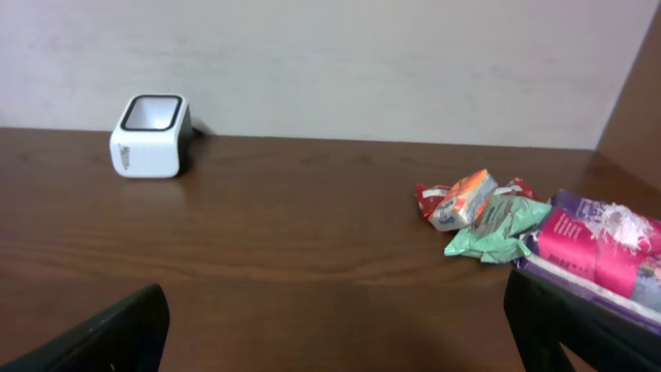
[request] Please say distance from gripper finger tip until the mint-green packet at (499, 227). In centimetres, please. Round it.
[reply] Measured at the fingertips, my distance to the mint-green packet at (499, 227) is 30 centimetres.
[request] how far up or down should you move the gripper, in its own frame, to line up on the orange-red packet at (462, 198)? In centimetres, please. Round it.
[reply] For the arm to point straight at the orange-red packet at (462, 198), its up/down shift in the gripper frame is 9 centimetres down.
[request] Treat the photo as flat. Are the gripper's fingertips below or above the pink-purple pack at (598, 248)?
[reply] In the photo, the gripper's fingertips are below the pink-purple pack at (598, 248).
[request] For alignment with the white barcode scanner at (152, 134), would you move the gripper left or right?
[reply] Aligning the TCP with the white barcode scanner at (152, 134) requires a shift to the left.
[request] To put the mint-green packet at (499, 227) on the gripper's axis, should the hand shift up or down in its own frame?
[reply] For pointing at the mint-green packet at (499, 227), the required vertical shift in the tool frame is down.
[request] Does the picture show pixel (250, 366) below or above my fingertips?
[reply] Pixel (250, 366) appears below the fingertips in the picture.
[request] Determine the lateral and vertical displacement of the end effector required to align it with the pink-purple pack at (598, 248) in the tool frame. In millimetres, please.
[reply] To line the gripper up with the pink-purple pack at (598, 248) in its own frame, it should move 242 millimetres right and 104 millimetres down.
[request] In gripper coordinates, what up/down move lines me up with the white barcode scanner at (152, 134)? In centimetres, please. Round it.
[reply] For the arm to point straight at the white barcode scanner at (152, 134), its up/down shift in the gripper frame is 5 centimetres down.
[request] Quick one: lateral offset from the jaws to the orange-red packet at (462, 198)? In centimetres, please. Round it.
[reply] In the left-right direction, the orange-red packet at (462, 198) is displaced from the claw by 14 centimetres right.
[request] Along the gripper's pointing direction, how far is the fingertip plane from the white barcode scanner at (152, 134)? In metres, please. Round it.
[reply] The fingertips would draw even with the white barcode scanner at (152, 134) after a forward move of 0.36 metres.
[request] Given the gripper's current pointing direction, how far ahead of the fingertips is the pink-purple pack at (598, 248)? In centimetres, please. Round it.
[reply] The forward offset of the pink-purple pack at (598, 248) from the gripper's fingertips along the approach axis is 18 centimetres.
